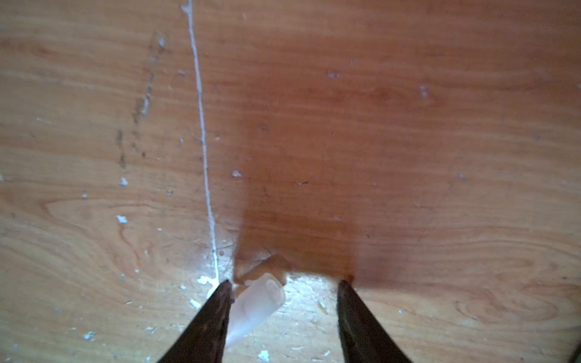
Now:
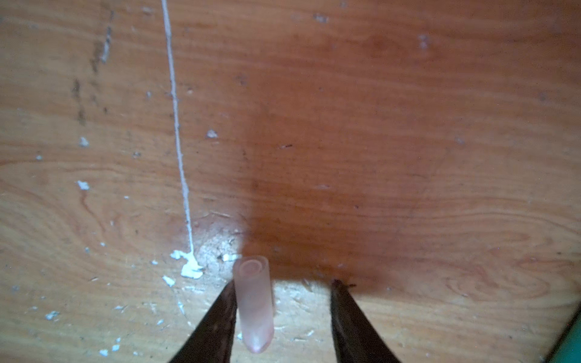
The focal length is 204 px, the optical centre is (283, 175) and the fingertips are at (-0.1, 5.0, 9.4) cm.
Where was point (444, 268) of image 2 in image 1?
[453, 292]
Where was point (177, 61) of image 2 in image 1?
[207, 113]
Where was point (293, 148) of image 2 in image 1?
[308, 185]
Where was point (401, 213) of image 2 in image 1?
[410, 241]
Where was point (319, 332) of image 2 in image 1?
[335, 353]
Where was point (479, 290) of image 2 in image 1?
[488, 313]
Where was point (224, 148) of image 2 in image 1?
[247, 185]
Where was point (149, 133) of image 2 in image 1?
[180, 174]
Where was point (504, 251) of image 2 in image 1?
[510, 276]
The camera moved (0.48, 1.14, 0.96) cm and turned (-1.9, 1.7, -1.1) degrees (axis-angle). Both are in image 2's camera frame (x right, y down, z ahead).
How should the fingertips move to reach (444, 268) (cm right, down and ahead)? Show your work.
Match in image 1: (453, 292)
Lens distortion: small, but non-square pixels can throw off triangulation
Depth by eye ≈ 9.1 cm
Right of the camera ≈ 7.3 cm
Down from the camera ≈ 3.9 cm
From the fingertips = (right, down, depth) - fingertips = (7.3, 3.9, 9.1) - (-0.1, 5.0, 9.4) = (7.4, -1.1, -0.3) cm
If I closed now, would that point be between the fingertips? no
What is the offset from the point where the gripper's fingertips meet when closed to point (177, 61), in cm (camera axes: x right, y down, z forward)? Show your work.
Match in image 1: (207, 113)
Lens distortion: small
Corrected for the turn = (207, 113) rotated by (1.9, -1.7, 1.1) degrees = (200, 103)
Shift in y = 103 - 61 = 42 px
Pixels from centre = 103 - 175 = -72 px
Depth = (focal length × move down - pixels from centre × move ahead) / shift = (204 × 1.14 - (-72) × 0.96) / 42 = (232.56 - (-69.12)) / 42 = 301.68 / 42 = 7.2 cm
Right of the camera ≈ -3.7 cm
Down from the camera ≈ -3.8 cm
From the fingertips = (right, down, depth) - fingertips = (-3.7, -3.8, 7.2) - (-0.1, 5.0, 9.4) = (-3.6, -8.8, -2.2) cm
If I closed now, would that point be between the fingertips? no
